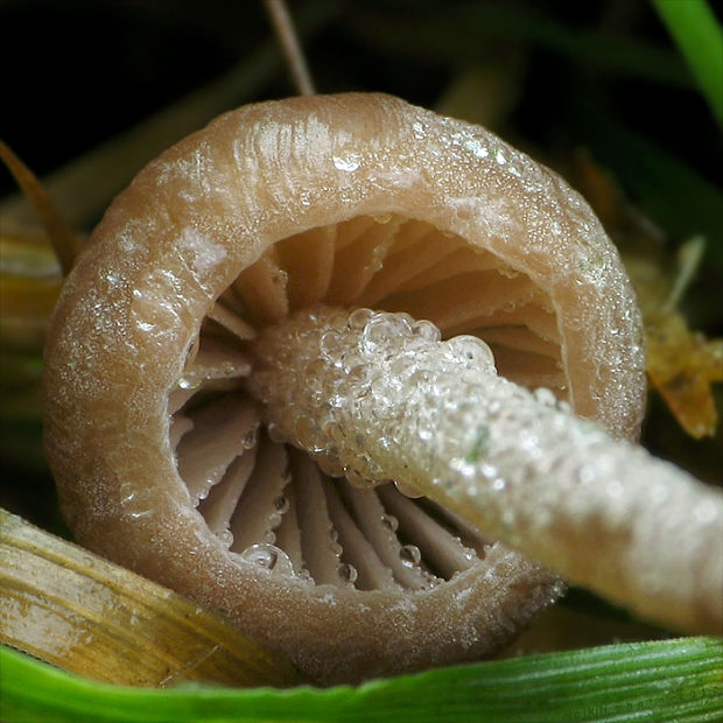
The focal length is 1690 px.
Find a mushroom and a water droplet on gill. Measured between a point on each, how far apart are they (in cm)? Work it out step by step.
Mushroom: pixel (273, 261), depth ≈ 3.5 cm
Water droplet on gill: pixel (268, 557), depth ≈ 3.4 cm
Difference in the image plane ≈ 0.6 cm
Depth difference = 3.5 - 3.4 = 0.1 cm
Total distance = √(difference in the image plane² + depth difference²) = √(0.6² + 0.1²) = 0.6 cm
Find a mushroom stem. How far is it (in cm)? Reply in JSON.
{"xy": [493, 458], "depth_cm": 3.0}
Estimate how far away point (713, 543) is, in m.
0.028
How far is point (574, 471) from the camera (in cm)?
2.9
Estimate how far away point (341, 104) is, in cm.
3.3
